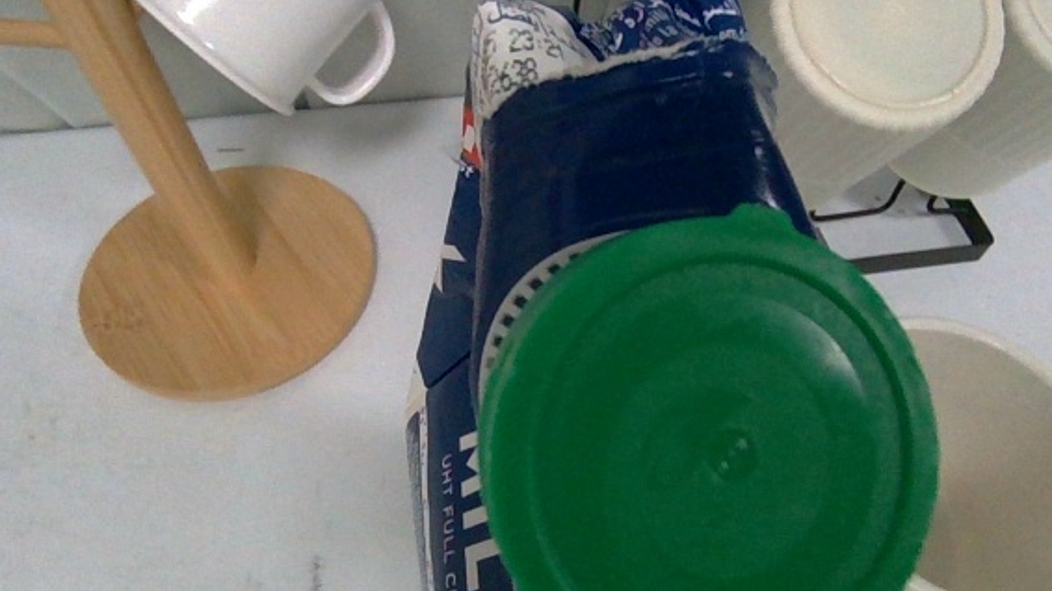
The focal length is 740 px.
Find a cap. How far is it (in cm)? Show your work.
Pixel: (709, 452)
Edge pixels: (482, 463), (935, 463)
Size in the image = 935 - 482 = 453 px
Actual size: about 3.6 cm
Depth = focal length * actual size / size in the image = 740 * 3.6 / 453 = 5.9 cm
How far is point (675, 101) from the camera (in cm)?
7.3
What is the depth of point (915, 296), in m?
0.361
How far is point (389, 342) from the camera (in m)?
0.330
